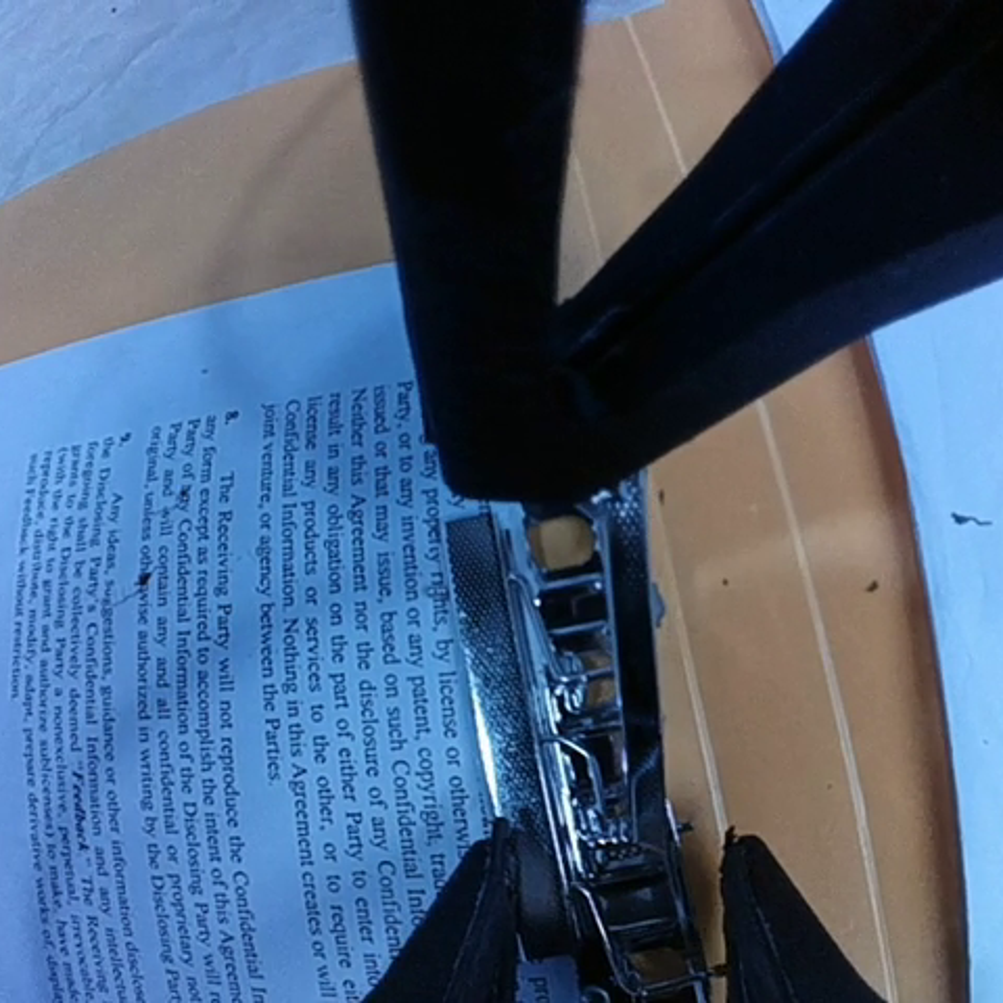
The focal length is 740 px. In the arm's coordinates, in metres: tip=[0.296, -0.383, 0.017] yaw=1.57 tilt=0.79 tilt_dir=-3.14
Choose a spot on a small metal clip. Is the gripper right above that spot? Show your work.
Small metal clip: at (586, 732)
Spot straight below the gripper: (616, 863)
Gap right in the picture ~ -0.004 m
Gap up in the picture ~ 0.020 m
Picture right, in the arm's axes = (cos(yaw), sin(yaw)) = (cos(1.57), sin(1.57)) = (0.001, 1.000)
Picture up, in the arm's axes = (-sin(yaw), cos(yaw)) = (-1.000, 0.001)
Move = gap right * picture right + gap up * picture up = -0.004 * (0.001, 1.000) + 0.020 * (-1.000, 0.001) = (-0.020, -0.004) m
Target = tip + move = (0.296, -0.383) + (-0.020, -0.004) = (0.276, -0.387) m
Length of the move = sqrt((-0.020)**2 + (-0.004)**2) = 0.02040 m
Lined up (within 0.02 m)? 0.02040 >= 0.02, so no
